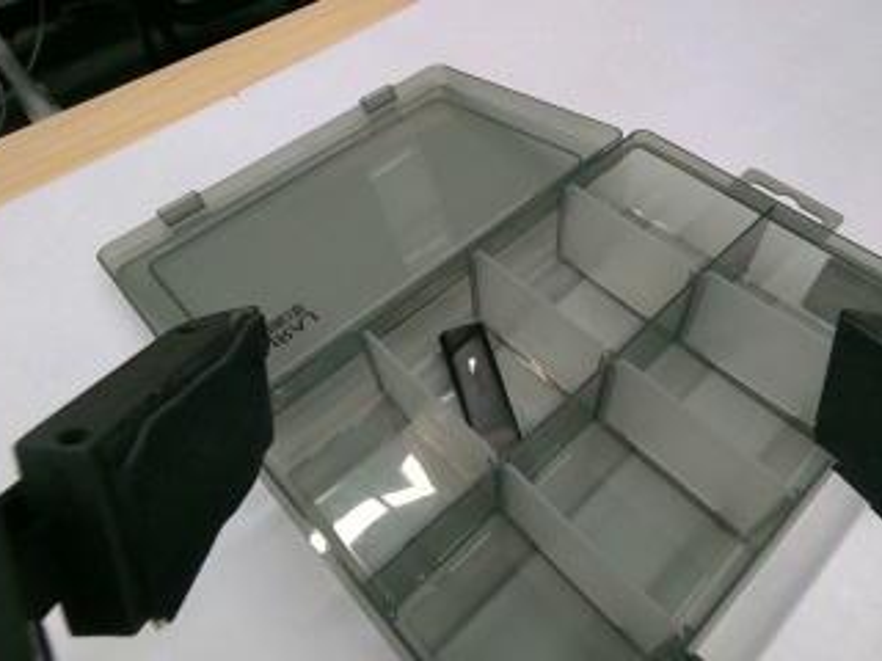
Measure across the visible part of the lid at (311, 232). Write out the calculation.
True size ≈ 19.8 cm
Endpoints: (161, 332), (519, 94)
Apparent size = √((519 − 161)² + (332 − 94)²) = 430 px
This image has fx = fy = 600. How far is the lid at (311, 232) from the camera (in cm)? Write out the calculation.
Depth = focal length × true size / apparent size = 600 × 19.8 / 430 = 27.6 cm
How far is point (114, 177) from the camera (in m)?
0.305
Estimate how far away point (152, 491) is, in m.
0.063
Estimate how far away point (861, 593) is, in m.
0.182
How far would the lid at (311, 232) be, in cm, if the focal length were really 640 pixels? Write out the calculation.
Depth = focal length × true size / apparent size = 640 × 19.8 / 430 = 29.5 cm
